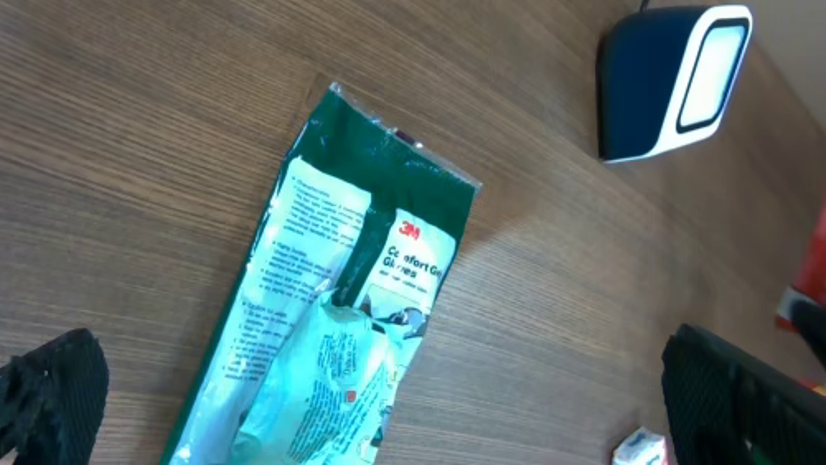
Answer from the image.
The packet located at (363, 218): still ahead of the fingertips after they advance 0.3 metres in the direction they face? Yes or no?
no
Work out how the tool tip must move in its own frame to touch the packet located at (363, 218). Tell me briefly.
Go 0.012 metres left, 0.086 metres down and 0.189 metres forward.
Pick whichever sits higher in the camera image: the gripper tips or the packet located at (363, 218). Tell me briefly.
In the camera image, the packet located at (363, 218) appears higher than the gripper tips.
